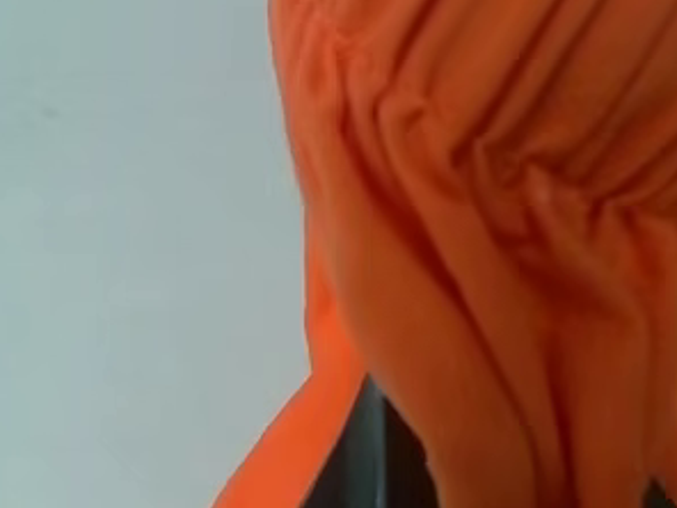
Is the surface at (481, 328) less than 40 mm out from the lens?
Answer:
No
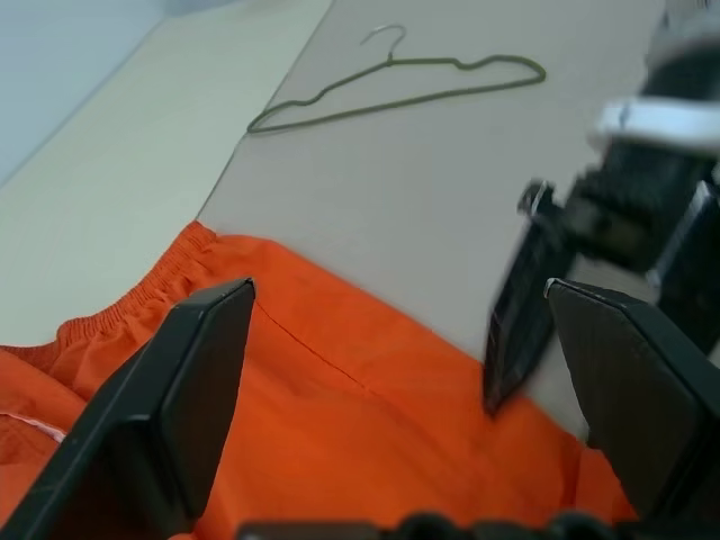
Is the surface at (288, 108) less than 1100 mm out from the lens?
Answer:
Yes
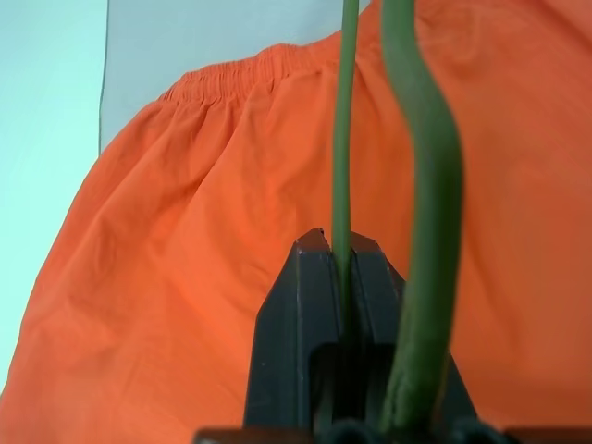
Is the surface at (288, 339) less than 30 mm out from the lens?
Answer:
No
